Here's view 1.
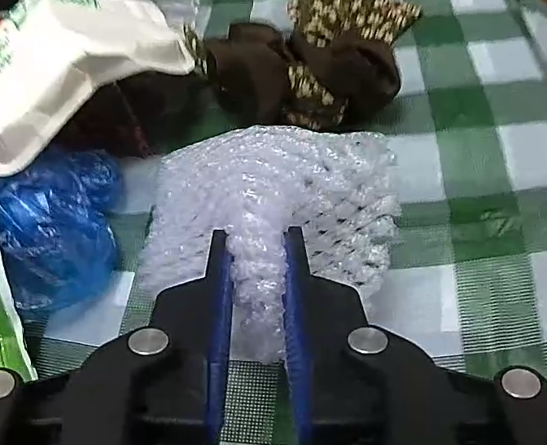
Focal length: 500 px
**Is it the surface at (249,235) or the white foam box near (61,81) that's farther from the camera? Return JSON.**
{"result": "white foam box near (61,81)"}

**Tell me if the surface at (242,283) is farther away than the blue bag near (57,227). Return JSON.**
{"result": false}

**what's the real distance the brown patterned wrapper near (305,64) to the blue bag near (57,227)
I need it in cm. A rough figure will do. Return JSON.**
{"result_cm": 11}

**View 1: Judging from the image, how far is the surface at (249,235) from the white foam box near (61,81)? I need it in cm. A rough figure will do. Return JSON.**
{"result_cm": 11}

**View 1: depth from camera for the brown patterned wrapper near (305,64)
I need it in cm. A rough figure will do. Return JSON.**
{"result_cm": 18}

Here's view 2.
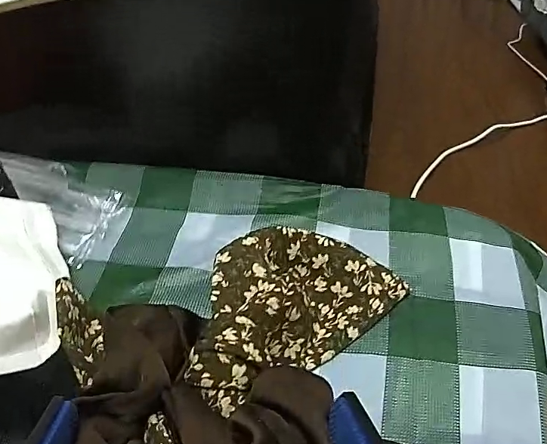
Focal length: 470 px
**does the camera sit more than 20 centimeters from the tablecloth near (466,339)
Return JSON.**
{"result": false}

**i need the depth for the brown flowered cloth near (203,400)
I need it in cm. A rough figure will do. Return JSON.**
{"result_cm": 10}

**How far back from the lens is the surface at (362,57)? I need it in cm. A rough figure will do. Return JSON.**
{"result_cm": 17}

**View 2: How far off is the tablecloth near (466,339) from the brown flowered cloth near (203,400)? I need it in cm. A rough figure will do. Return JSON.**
{"result_cm": 10}

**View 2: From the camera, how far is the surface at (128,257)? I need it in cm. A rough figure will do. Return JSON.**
{"result_cm": 19}

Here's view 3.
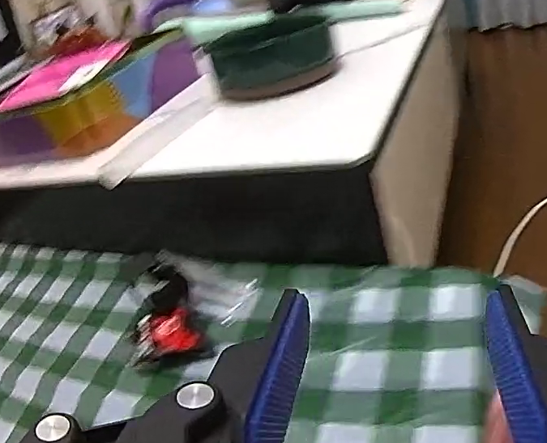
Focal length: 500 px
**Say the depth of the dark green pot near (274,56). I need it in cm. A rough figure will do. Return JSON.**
{"result_cm": 47}

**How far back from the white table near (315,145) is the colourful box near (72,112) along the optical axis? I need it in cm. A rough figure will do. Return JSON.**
{"result_cm": 11}

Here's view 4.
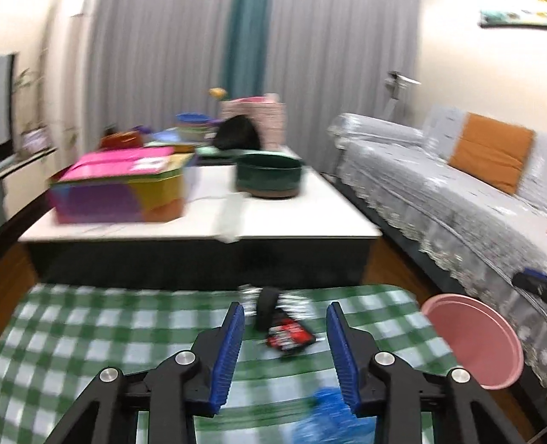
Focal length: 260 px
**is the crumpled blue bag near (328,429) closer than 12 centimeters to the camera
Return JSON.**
{"result": false}

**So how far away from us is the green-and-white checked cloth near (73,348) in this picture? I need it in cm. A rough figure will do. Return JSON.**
{"result_cm": 24}

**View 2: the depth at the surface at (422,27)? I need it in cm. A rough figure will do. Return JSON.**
{"result_cm": 128}

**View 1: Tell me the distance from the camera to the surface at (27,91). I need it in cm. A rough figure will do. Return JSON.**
{"result_cm": 17}

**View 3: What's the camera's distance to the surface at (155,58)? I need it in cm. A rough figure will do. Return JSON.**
{"result_cm": 57}

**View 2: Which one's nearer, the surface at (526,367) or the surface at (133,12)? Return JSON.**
{"result": "surface at (526,367)"}

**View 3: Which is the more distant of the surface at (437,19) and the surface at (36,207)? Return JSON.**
{"result": "surface at (437,19)"}

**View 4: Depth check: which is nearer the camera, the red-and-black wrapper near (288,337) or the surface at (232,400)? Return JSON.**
{"result": "surface at (232,400)"}

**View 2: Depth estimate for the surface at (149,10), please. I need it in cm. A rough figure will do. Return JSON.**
{"result_cm": 17}

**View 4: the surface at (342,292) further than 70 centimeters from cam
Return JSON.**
{"result": false}

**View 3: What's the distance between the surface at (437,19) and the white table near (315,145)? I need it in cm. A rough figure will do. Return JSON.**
{"result_cm": 45}

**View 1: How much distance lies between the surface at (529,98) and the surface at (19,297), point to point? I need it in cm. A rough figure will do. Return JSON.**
{"result_cm": 22}

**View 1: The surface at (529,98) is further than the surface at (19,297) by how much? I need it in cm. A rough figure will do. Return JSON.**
{"result_cm": 3}

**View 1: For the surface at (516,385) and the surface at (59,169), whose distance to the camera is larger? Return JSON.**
{"result": "surface at (59,169)"}

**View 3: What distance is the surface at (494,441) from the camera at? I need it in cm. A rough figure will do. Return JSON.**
{"result_cm": 26}

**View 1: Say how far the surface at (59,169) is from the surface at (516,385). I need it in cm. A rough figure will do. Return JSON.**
{"result_cm": 17}

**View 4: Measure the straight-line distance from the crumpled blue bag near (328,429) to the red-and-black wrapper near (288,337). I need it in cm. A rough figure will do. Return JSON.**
{"result_cm": 12}

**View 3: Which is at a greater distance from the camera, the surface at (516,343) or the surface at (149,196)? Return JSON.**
{"result": "surface at (149,196)"}

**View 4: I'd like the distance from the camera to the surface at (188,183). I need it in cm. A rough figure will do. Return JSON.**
{"result_cm": 42}

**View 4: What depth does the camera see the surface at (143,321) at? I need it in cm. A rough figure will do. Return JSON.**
{"result_cm": 31}

